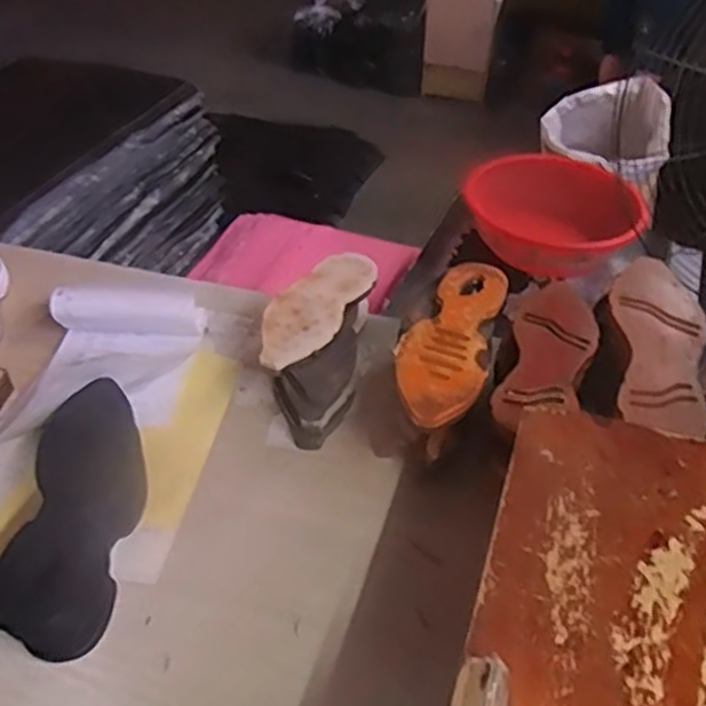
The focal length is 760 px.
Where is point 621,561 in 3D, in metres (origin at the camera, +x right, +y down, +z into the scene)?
(0.211, 0.164, 0.595)

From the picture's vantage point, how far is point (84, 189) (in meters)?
1.592

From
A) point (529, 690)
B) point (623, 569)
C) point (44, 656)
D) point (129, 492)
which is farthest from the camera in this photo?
point (129, 492)

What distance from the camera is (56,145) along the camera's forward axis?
5.633ft

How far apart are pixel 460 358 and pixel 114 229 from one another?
3.760 feet

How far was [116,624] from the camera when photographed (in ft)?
2.479

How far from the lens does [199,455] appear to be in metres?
0.917

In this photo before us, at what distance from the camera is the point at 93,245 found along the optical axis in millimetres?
1674

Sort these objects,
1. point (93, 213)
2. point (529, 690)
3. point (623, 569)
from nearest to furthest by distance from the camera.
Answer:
point (529, 690) < point (623, 569) < point (93, 213)

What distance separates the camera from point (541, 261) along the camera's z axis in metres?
1.654

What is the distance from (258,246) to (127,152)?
0.463 meters

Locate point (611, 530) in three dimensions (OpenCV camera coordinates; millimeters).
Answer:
(210, 144, 614)

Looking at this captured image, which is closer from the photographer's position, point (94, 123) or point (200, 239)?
point (94, 123)

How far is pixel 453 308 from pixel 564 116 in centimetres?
132.4

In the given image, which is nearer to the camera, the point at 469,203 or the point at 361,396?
the point at 361,396

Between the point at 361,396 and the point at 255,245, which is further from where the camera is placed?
the point at 255,245

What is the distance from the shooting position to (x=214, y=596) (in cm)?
78.3

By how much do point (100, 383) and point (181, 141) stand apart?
3.840 feet

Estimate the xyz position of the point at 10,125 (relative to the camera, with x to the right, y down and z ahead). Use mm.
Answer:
(-774, -515, 1704)

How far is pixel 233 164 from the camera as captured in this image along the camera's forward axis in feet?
7.689

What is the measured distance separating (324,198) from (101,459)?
1634mm

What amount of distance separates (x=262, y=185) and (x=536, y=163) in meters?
0.923

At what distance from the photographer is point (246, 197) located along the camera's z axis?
2.258 metres
